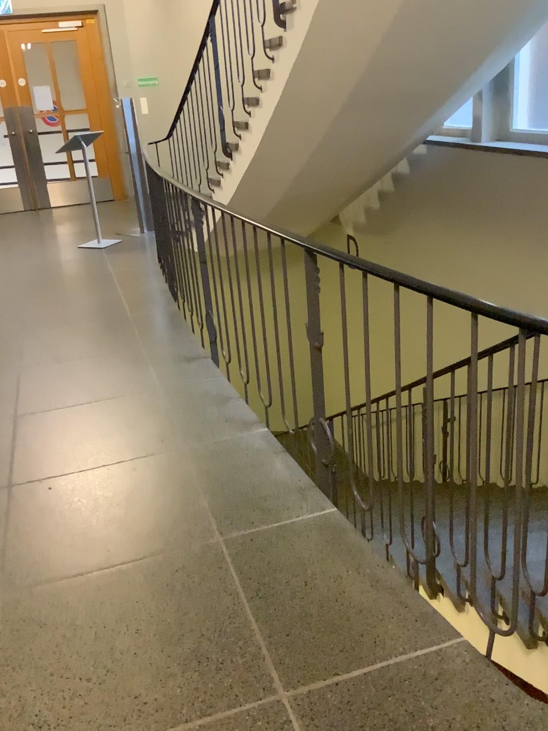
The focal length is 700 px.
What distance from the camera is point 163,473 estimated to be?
2.77m

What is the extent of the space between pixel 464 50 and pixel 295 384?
2467mm

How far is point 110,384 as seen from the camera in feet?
11.9

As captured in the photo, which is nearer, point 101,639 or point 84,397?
point 101,639

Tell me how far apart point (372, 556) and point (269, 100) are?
10.6 ft

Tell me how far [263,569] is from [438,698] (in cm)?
67

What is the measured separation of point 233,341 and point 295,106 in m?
1.96

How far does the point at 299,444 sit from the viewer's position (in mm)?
2874

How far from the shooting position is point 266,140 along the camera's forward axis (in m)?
4.89

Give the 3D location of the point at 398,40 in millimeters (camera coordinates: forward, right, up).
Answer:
(3714, 669, 1745)

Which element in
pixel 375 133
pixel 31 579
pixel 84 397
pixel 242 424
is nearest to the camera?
pixel 31 579

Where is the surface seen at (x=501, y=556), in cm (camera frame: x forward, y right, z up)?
(220, 70, -59)

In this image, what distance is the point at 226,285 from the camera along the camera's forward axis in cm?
323

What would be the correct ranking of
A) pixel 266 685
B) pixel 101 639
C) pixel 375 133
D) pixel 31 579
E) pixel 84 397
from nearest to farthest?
pixel 266 685 → pixel 101 639 → pixel 31 579 → pixel 84 397 → pixel 375 133

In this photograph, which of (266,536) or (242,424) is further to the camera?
(242,424)

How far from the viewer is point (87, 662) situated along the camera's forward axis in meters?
1.88

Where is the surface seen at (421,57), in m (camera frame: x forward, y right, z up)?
(3.92, 0.84, 1.75)

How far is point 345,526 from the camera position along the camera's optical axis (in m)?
2.35

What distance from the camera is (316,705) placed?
5.57 feet

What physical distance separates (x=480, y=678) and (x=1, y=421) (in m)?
2.46

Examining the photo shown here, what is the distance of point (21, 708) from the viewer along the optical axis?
1.76 meters

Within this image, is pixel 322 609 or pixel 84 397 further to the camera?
pixel 84 397

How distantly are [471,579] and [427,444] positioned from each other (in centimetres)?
47
